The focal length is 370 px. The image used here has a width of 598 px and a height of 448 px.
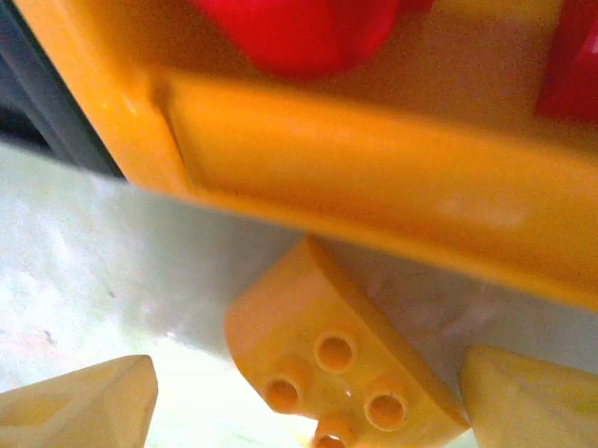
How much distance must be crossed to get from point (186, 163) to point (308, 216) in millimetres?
22

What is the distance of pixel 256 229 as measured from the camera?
105 mm

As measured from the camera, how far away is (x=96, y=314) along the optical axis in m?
0.12

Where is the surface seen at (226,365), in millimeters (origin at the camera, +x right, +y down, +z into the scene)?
(-22, 43, 111)

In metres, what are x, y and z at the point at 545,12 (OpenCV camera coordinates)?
(0.053, -0.046, 0.079)

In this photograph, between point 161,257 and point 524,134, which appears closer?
point 524,134

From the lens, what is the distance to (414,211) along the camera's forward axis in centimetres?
5.6

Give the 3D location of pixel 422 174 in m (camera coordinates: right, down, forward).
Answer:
(0.017, -0.007, 0.051)

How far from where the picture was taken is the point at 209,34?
0.06 m

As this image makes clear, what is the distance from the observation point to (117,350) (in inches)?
4.68

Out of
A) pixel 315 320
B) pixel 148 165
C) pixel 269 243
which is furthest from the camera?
pixel 269 243

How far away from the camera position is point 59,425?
0.200 ft

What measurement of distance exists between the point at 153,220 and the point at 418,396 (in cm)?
8.6

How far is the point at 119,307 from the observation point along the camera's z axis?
117 millimetres

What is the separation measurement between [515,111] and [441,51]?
21 millimetres

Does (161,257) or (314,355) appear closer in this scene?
(314,355)

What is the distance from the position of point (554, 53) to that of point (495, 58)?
0.01m

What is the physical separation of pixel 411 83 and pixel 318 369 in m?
0.07

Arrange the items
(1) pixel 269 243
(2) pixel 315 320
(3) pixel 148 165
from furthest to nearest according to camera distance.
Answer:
(1) pixel 269 243 → (2) pixel 315 320 → (3) pixel 148 165

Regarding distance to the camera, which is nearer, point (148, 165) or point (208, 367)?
point (148, 165)

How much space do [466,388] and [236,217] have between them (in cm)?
7.4

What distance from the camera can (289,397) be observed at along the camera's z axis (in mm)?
85

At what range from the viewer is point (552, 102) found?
75mm
